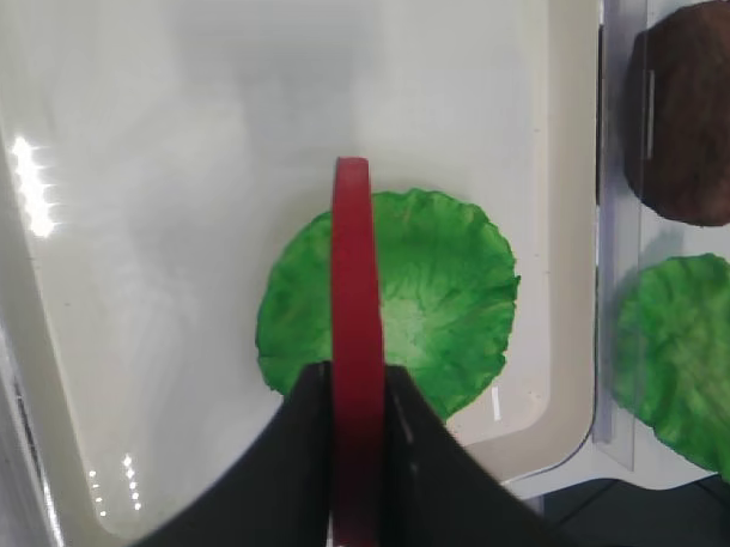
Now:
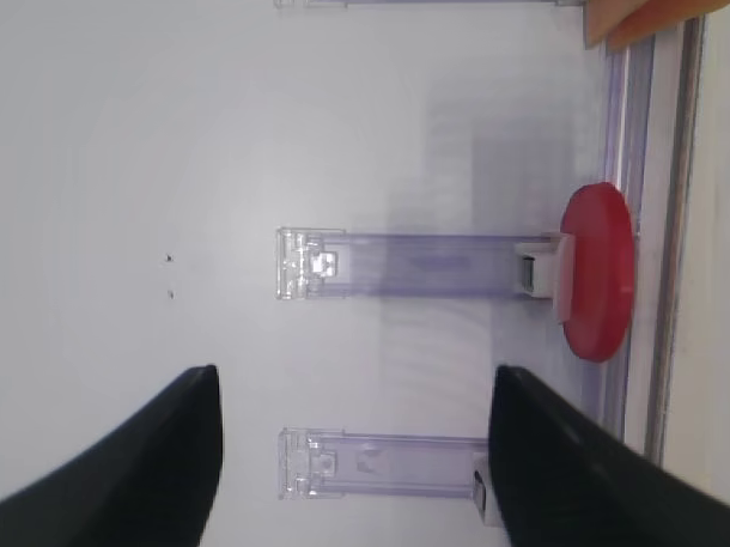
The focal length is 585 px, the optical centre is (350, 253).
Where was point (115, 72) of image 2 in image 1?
out of view
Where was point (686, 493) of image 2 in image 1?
on the gripper
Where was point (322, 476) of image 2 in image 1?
out of view
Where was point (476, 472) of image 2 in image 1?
out of view
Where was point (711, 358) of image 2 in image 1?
[108, 305]
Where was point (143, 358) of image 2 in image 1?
out of view
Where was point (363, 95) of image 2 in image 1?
out of view
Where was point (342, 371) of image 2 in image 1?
out of view
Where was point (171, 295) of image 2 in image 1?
out of view
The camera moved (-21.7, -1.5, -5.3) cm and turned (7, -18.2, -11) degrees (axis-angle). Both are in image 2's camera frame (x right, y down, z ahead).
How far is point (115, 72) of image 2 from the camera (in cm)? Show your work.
Match in image 1: out of view, so can't triangulate
Depth ≈ 31.3 cm
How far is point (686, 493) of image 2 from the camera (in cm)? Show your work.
Match in image 1: it moves with the camera, so can't triangulate
Depth ≈ 7.3 cm
